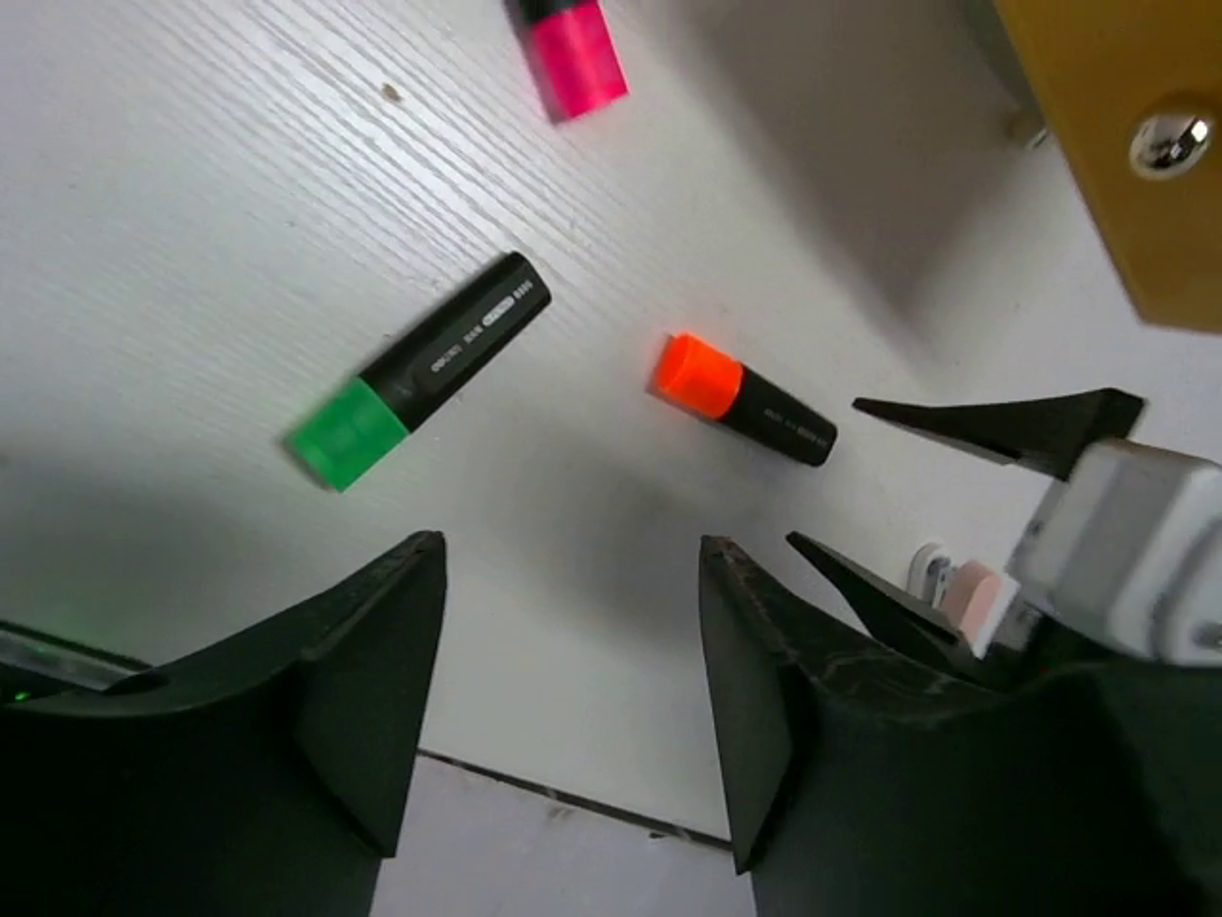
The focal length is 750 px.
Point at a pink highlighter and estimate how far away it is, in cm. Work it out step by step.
Location: (569, 39)
Edge pixels: (534, 63), (610, 37)
Size in pixels = sqrt((610 - 534)^2 + (63 - 37)^2) = 80 px
Actual size ≈ 2.8 cm
Depth = focal length * actual size / size in pixels = 750 * 2.8 / 80 = 26.2 cm
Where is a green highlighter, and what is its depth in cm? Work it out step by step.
Location: (384, 405)
Edge pixels: (310, 466), (537, 274)
Size in pixels = sqrt((537 - 310)^2 + (466 - 274)^2) = 297 px
Actual size ≈ 10.5 cm
Depth = focal length * actual size / size in pixels = 750 * 10.5 / 297 = 26.5 cm
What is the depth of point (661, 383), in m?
0.313
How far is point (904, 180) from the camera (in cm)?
35.8
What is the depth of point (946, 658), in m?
0.228
